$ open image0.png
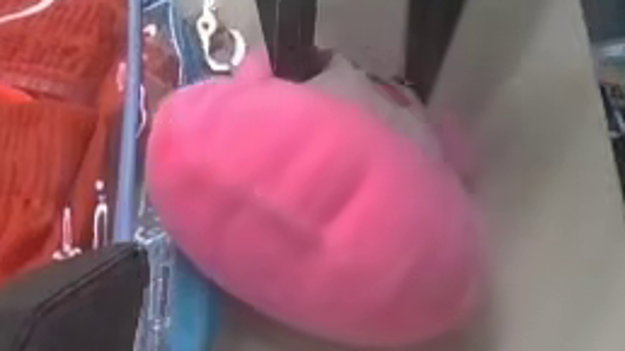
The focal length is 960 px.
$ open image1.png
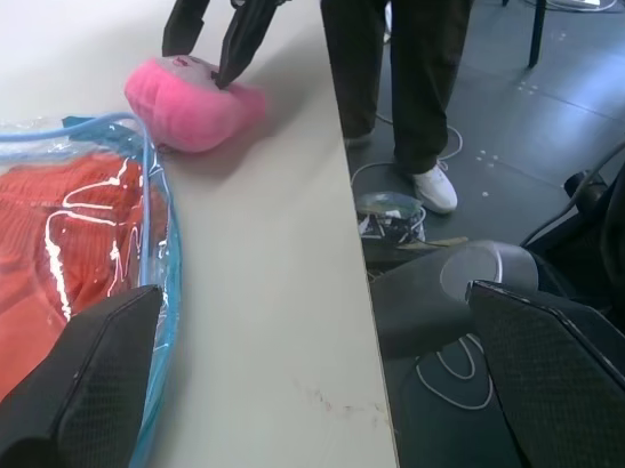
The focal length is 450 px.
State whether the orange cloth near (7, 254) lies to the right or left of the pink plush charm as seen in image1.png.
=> Left.
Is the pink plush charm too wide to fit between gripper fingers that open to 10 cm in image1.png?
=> Nope.
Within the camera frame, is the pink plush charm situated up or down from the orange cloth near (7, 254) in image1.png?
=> Up.
